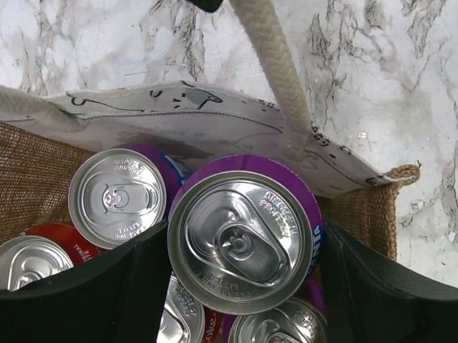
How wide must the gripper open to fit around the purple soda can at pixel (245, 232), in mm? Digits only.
57

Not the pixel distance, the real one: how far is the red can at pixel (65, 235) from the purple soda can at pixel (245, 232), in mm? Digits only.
118

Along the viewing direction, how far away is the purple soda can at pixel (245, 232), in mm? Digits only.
115

